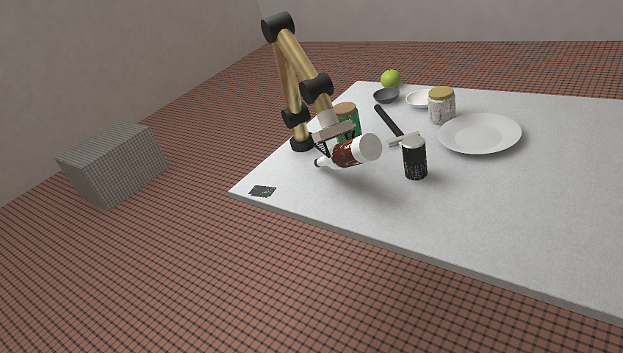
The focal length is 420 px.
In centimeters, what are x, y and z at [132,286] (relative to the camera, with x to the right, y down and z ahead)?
(-108.2, 66.5, 253.1)

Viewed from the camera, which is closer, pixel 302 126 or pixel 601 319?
pixel 601 319

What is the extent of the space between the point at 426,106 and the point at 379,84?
0.345m

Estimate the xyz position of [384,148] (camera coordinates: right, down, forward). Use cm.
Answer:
(24.7, -9.3, 141.2)

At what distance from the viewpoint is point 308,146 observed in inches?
59.05

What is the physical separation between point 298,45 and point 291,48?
27 millimetres

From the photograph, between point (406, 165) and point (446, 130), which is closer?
point (406, 165)

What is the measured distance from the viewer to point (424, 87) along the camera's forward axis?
1.712 meters

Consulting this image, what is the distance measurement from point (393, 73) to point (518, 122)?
54.7cm

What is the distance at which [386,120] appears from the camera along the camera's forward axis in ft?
4.978

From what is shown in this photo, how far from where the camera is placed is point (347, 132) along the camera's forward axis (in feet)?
4.177

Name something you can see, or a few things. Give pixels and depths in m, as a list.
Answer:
- card (261, 191): 1.367 m
- hammer (392, 128): 1.467 m
- bottle (352, 152): 1.144 m
- plate (479, 133): 1.355 m

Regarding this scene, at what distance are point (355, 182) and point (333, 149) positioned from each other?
0.134 meters

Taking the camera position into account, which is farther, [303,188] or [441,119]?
[441,119]

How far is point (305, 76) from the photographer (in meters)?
1.224

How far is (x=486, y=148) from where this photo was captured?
1.280m

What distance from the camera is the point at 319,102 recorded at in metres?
1.224

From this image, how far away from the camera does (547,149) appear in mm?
1220
